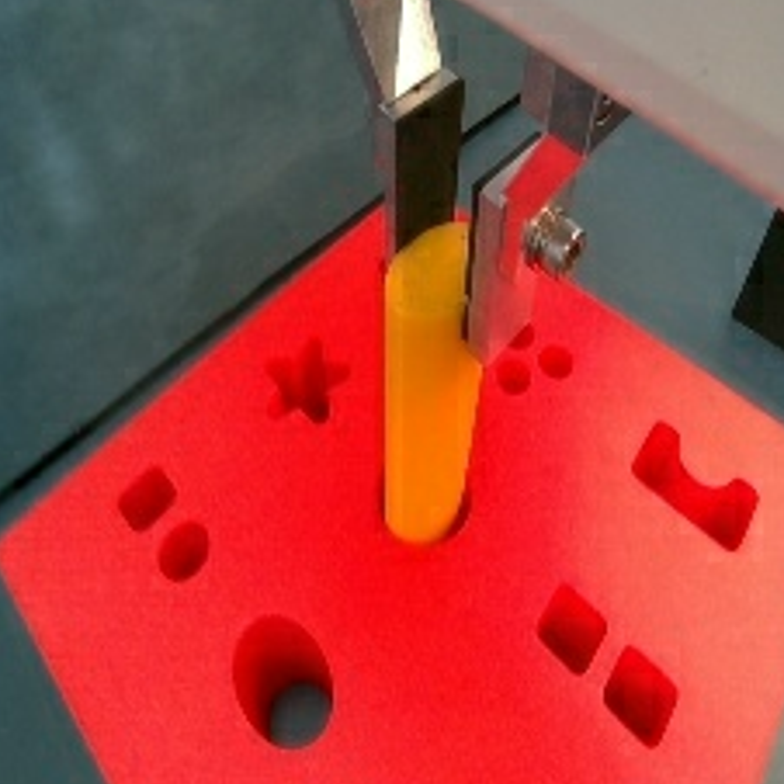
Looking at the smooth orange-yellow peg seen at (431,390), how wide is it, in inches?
About 1 in.
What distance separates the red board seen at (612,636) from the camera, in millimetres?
About 176 mm.
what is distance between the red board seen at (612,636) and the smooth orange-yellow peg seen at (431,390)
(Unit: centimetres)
About 9 cm.
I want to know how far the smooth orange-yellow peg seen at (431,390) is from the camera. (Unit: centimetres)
About 15 cm.
